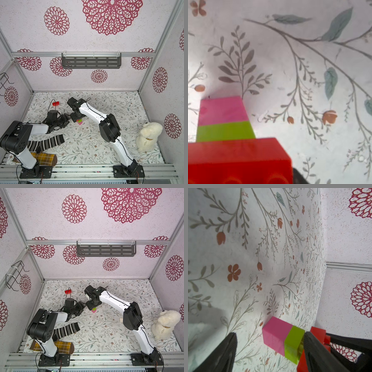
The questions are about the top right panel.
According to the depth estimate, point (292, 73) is 0.172 m from the camera.
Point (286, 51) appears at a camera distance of 0.165 m.
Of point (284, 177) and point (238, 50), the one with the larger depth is point (238, 50).
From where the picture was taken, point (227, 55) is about 0.152 m away.
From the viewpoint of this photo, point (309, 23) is 0.164 m away.
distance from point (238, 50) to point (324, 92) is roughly 0.075 m
